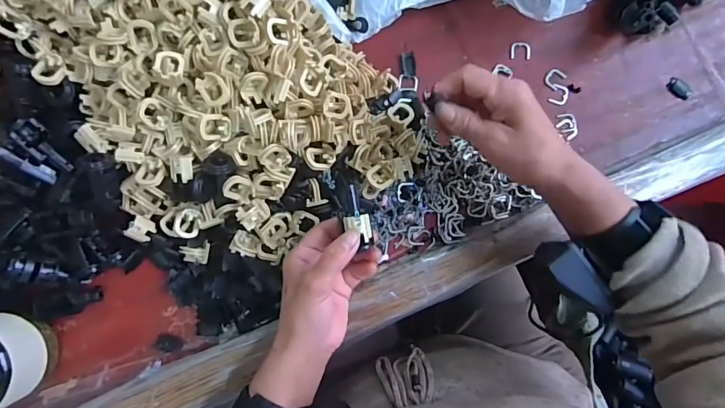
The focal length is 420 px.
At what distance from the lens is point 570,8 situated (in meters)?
0.390

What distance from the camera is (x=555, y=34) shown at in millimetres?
435

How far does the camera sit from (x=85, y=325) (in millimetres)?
394

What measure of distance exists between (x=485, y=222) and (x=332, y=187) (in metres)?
0.154

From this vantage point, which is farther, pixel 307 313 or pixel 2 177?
pixel 2 177

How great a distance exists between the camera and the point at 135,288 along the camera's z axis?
397 millimetres

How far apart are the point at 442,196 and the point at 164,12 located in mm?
288

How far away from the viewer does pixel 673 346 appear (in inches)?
12.58

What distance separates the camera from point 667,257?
0.305m

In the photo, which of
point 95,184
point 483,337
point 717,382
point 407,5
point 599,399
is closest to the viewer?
point 717,382

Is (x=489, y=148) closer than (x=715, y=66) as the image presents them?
Yes

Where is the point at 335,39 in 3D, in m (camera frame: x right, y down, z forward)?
(-0.026, -0.155, 0.405)

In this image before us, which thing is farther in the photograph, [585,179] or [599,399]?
[599,399]

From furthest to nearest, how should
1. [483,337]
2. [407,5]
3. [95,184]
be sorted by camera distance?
[483,337]
[407,5]
[95,184]

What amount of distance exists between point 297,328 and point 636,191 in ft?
1.113

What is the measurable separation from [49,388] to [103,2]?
0.347 metres

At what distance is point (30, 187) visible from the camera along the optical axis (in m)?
0.385

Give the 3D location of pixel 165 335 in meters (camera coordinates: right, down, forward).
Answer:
(-0.186, 0.124, 0.394)

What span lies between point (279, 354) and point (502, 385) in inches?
8.35

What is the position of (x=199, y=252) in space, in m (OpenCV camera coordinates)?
(-0.148, 0.045, 0.383)

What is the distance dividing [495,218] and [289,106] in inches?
8.72

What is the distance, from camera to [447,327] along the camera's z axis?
503mm

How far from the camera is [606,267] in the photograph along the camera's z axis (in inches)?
12.87
